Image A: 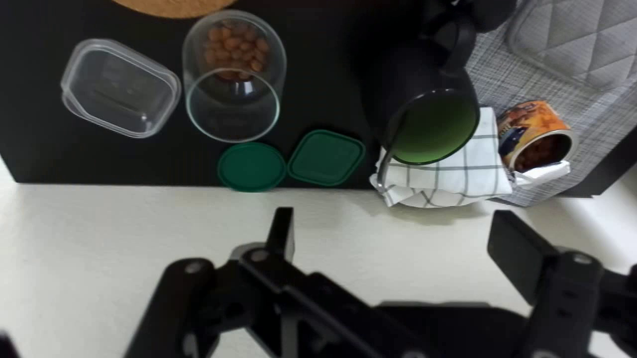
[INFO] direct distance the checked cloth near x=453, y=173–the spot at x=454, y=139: 4.4 inches.
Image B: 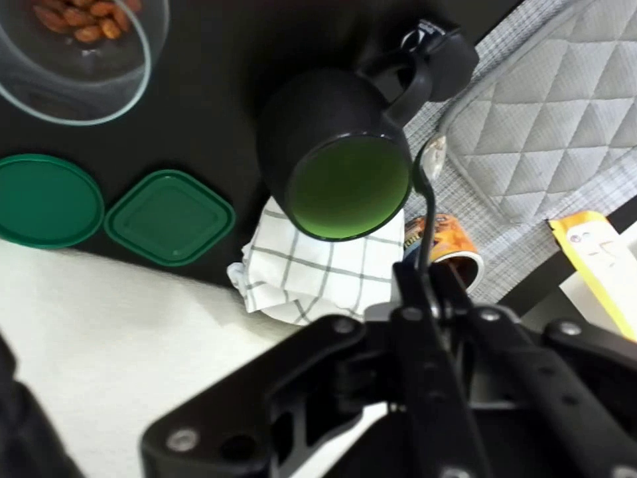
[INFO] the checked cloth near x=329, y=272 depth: 17.3 inches.
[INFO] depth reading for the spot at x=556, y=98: 16.8 inches.
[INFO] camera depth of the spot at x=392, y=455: 3.2 inches.
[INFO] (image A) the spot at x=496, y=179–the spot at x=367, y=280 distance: 7.9 inches.
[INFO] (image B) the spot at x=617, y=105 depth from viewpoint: 17.8 inches.
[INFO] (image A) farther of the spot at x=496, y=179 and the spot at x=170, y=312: The spot at x=496, y=179.
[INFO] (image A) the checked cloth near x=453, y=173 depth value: 17.7 inches.
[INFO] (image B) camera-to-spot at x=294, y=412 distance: 4.0 inches.
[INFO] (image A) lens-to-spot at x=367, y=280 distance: 17.6 inches.
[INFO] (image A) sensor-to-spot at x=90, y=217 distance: 17.1 inches.
